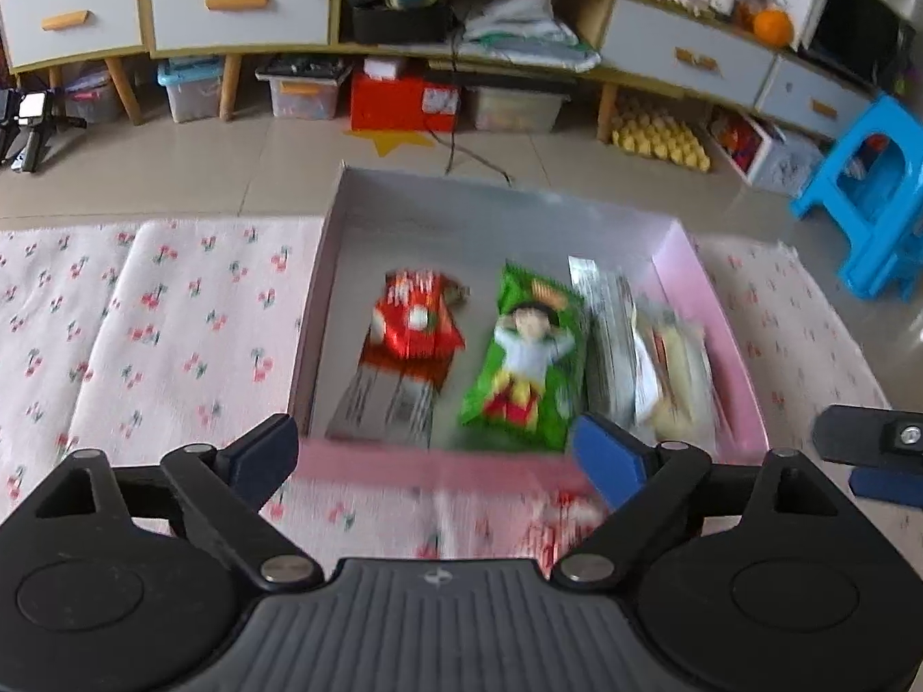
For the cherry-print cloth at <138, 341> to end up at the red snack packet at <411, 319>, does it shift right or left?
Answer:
Right
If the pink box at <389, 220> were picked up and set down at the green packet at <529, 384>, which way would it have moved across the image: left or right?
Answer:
Right
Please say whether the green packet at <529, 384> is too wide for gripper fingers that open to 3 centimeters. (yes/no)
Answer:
Yes
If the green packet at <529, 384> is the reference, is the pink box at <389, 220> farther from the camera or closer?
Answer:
Farther
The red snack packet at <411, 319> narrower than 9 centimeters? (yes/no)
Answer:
Yes
